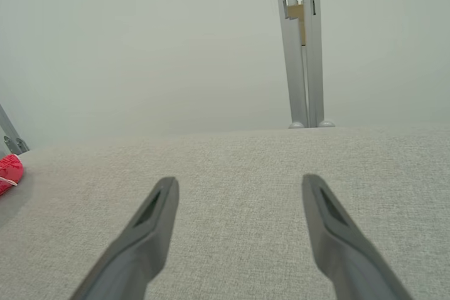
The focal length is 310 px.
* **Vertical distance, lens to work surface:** 184 millimetres
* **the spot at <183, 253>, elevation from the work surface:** 0 millimetres
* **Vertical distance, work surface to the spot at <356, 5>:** 101 millimetres
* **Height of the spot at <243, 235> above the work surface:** 0 millimetres
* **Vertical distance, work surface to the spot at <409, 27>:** 51 millimetres
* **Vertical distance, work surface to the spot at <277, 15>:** 107 millimetres
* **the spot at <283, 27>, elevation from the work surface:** 81 millimetres
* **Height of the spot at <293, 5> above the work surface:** 118 millimetres
